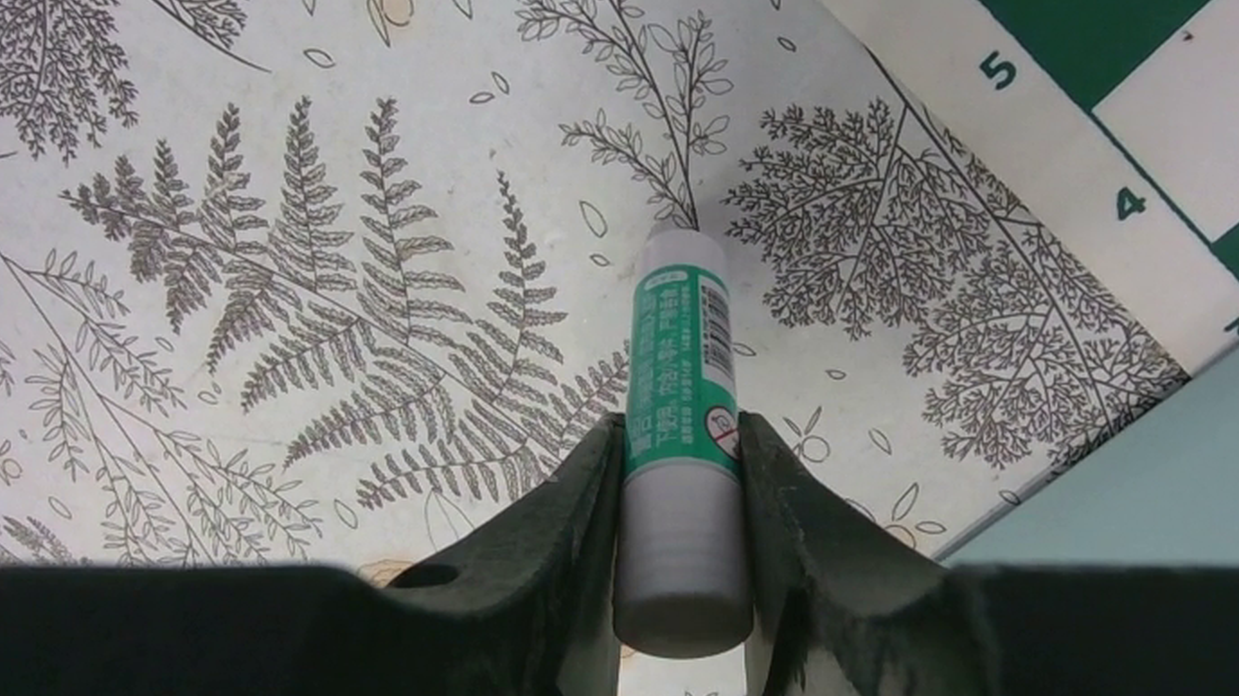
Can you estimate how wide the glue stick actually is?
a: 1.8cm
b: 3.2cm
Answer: a
